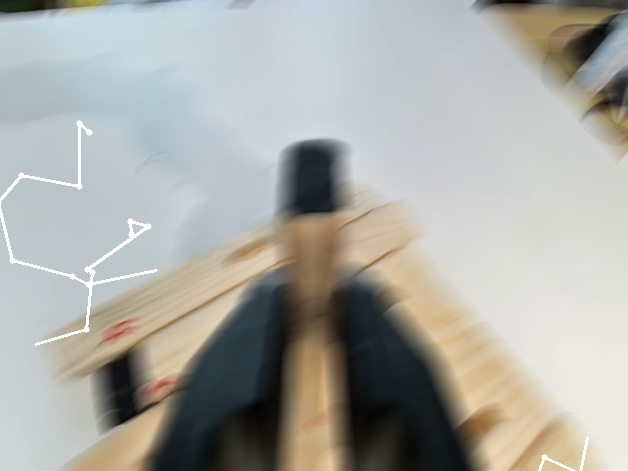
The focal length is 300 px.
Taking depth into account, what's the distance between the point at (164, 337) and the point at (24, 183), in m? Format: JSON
{"answer_m": 0.201}
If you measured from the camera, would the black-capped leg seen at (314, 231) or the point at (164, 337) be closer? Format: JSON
{"answer": "black-capped leg seen at (314, 231)"}
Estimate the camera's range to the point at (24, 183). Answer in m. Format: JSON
{"answer_m": 0.249}
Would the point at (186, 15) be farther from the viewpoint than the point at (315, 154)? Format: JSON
{"answer": true}
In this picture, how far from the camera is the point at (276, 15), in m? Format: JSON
{"answer_m": 0.402}
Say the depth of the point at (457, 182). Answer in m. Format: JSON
{"answer_m": 0.291}
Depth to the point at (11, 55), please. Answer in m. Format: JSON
{"answer_m": 0.323}
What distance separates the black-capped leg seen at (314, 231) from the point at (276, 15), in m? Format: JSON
{"answer_m": 0.463}
